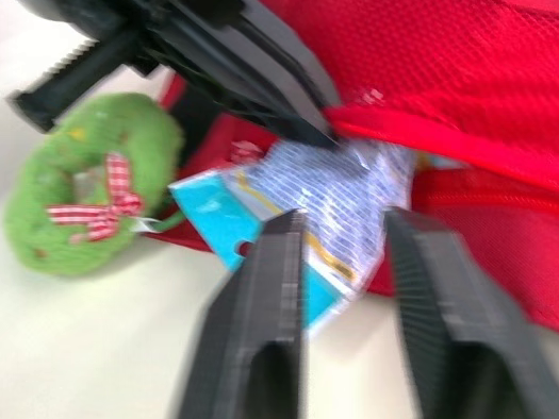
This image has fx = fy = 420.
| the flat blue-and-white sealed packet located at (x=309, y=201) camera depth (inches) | 5.3 |
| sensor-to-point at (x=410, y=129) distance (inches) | 5.3 |
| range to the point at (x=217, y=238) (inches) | 5.4 |
